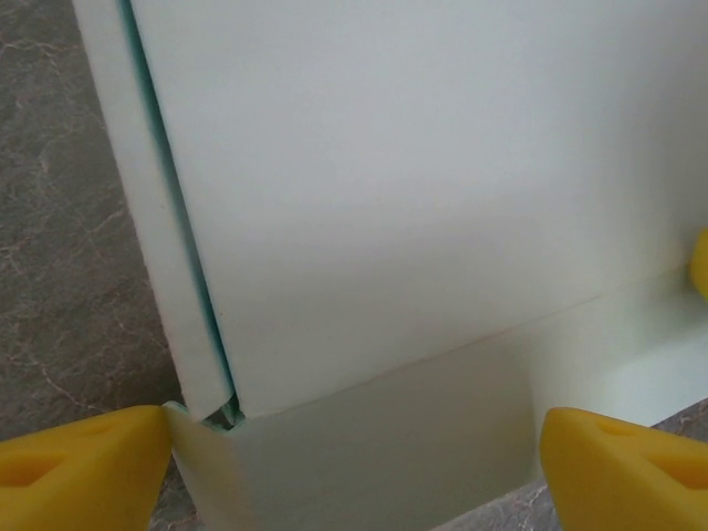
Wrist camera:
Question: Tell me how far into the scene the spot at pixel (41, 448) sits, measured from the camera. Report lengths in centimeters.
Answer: 7.2 centimeters

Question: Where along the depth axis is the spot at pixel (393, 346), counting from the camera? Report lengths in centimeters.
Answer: 8.5 centimeters

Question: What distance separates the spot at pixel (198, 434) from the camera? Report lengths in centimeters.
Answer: 8.5 centimeters

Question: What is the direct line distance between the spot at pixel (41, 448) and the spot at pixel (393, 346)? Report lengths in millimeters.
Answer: 63 millimeters

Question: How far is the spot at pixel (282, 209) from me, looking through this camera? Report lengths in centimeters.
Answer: 7.9 centimeters

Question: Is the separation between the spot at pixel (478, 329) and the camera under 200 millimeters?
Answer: yes

